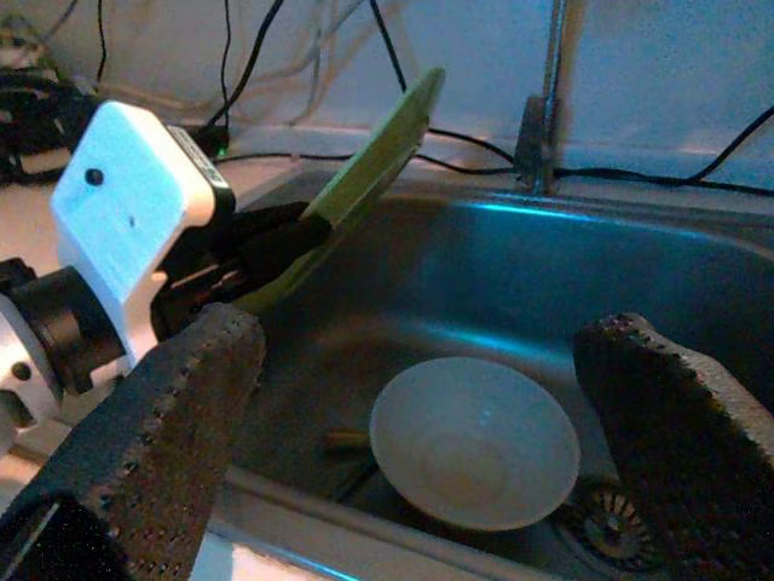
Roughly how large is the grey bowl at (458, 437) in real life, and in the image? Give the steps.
Physical size ~ 16.7 cm
Edges: (371, 409), (576, 477)
Apparent size = sqrt((576 - 371)**2 + (477 - 409)**2) = 216 px
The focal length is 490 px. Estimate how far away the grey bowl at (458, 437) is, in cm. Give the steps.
Depth = focal length * physical size / apparent size = 490 * 16.7 / 216 = 37.9 cm
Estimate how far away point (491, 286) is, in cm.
50.9
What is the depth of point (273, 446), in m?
0.45
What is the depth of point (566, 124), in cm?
51.2
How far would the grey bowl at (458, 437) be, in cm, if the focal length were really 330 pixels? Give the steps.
Depth = focal length * physical size / apparent size = 330 * 16.7 / 216 = 25.5 cm
